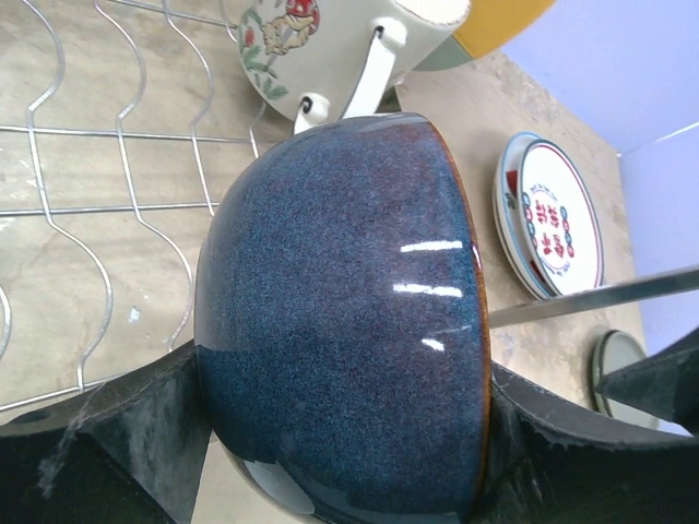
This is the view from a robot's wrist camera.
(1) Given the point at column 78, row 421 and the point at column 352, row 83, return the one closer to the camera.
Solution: point at column 78, row 421
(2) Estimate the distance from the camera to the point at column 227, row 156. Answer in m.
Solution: 0.30
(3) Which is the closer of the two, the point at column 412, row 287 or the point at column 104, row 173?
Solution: point at column 412, row 287
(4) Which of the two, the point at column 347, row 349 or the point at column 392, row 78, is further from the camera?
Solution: point at column 392, row 78
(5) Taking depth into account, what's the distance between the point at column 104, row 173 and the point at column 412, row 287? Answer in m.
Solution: 0.24
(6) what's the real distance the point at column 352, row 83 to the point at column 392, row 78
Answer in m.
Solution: 0.03
